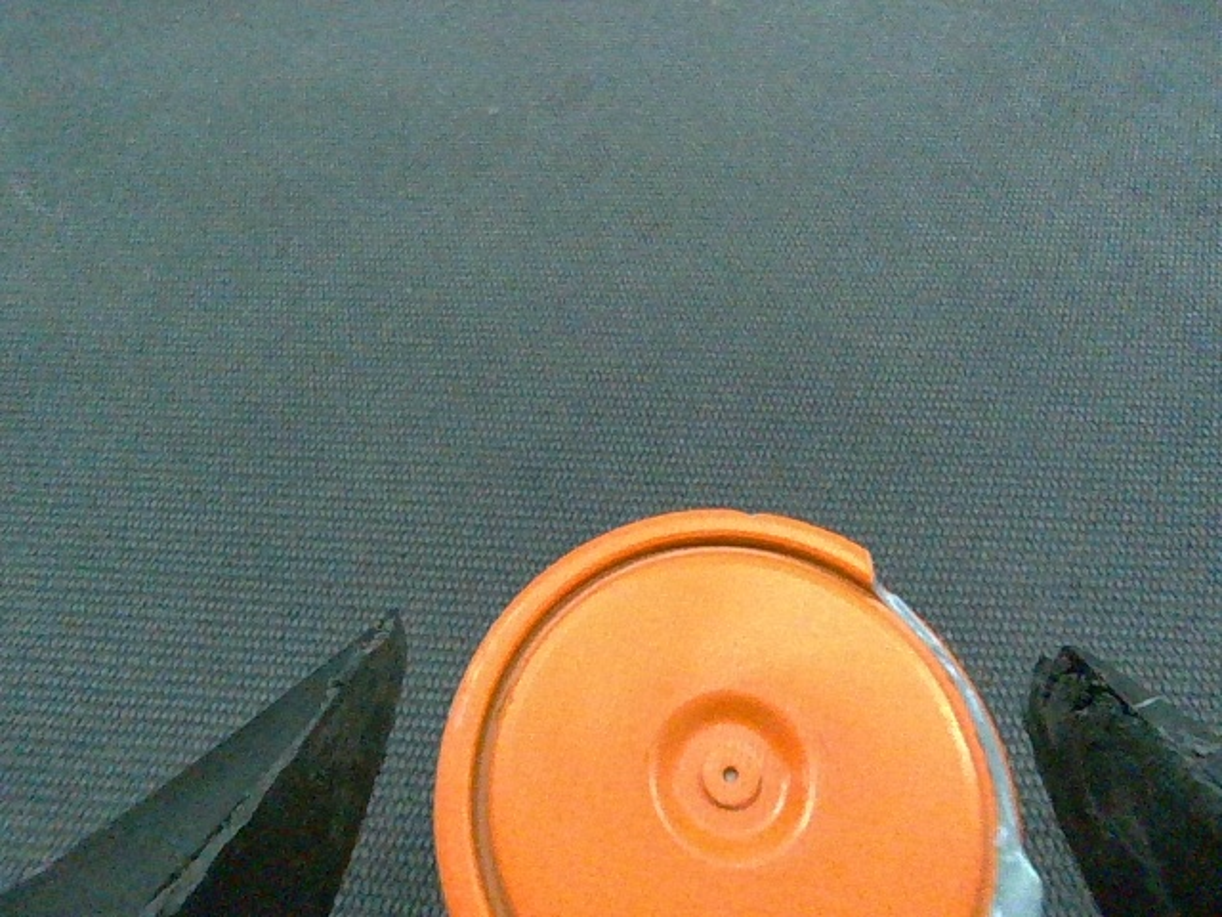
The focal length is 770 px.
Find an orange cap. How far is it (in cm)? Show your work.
Location: (701, 726)
Opposite edges: (451, 713), (970, 713)
Size in the image = 970 - 451 = 519 px
Physical size ≈ 5.0 cm
Depth = focal length * physical size / size in the image = 770 * 5.0 / 519 = 7.4 cm
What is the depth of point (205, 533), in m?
0.161
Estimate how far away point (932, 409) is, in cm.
17.2
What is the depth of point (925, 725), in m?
0.073
